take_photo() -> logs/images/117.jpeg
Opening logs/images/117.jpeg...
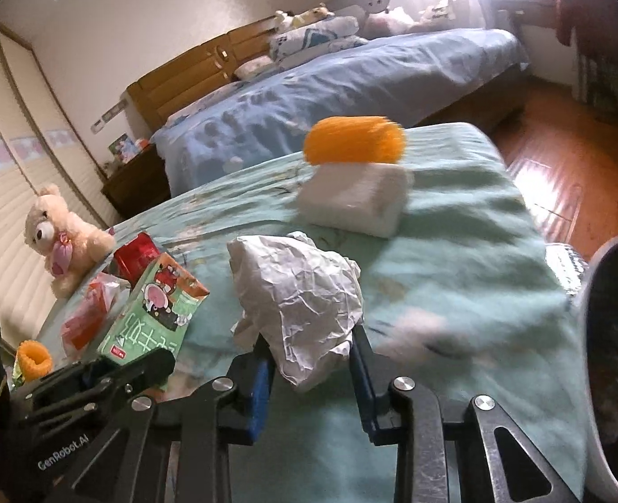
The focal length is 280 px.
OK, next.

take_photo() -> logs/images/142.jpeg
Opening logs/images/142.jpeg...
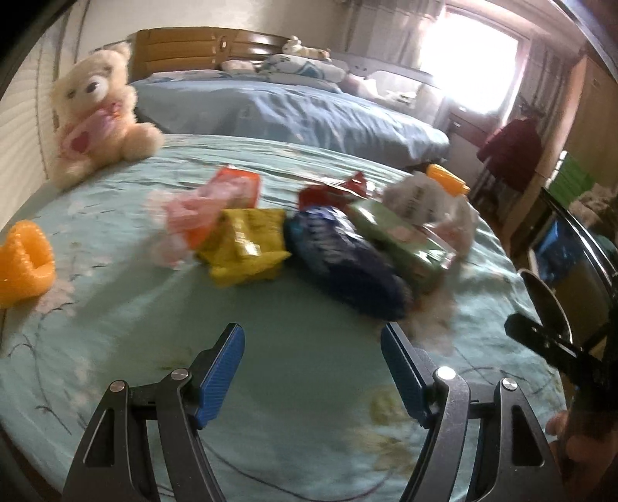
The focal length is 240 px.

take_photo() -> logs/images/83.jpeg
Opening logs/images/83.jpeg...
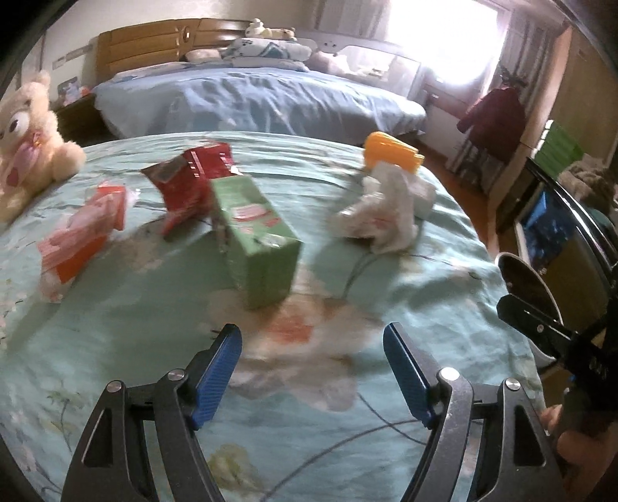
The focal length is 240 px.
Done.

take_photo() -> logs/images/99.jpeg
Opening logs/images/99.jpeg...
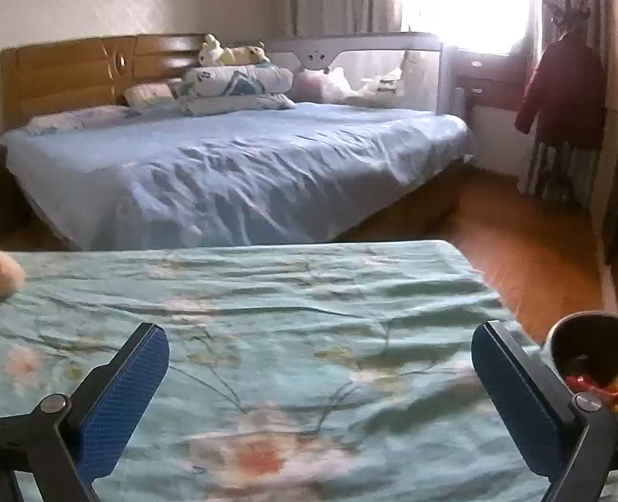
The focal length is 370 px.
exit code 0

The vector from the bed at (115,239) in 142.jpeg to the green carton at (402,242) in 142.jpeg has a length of 0.254 metres.
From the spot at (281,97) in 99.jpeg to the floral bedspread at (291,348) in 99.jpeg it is 1.811 metres.
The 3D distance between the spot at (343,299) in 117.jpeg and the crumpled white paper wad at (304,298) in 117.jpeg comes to 0.017 metres.
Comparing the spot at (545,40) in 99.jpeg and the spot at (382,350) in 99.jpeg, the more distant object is the spot at (545,40) in 99.jpeg.
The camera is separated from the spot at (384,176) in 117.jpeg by 0.176 metres.
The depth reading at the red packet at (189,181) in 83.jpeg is 0.156 metres.
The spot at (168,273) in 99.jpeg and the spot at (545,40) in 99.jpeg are 2.501 metres apart.
